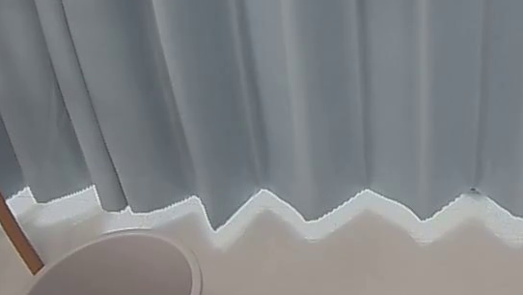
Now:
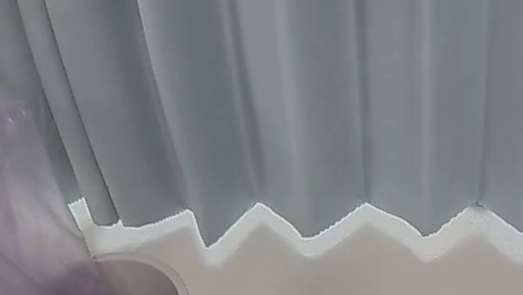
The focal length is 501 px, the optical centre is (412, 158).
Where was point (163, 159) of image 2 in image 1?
[172, 147]
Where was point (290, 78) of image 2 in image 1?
[295, 68]
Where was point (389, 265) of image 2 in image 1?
[388, 248]
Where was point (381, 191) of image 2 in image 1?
[382, 178]
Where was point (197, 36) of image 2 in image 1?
[206, 28]
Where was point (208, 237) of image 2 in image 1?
[215, 221]
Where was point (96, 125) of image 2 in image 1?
[107, 114]
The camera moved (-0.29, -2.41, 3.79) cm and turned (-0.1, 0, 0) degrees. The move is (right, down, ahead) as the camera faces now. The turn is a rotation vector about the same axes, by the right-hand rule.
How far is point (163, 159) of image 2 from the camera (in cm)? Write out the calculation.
In image 1: (172, 147)
Lens distortion: too large to triangulate
Depth by eye ≈ 88.0 cm
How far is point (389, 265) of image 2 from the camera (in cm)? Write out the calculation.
In image 1: (388, 248)
Lens distortion: small
Corrected for the turn = (388, 248) rotated by (0.1, 0, 0) degrees = (388, 247)
Parallax in y = 247 − 265 = -18 px
Pixels from centre = 247 − 158 = 89 px
Depth = (focal length × move down − pixels from centre × move ahead) ÷ parallax = (501 × (-2.41) − 89 × 3.79) ÷ (-18) = (-1207.41 − 337.31) ÷ (-18) = -1544.72 ÷ (-18) = 85.8 cm
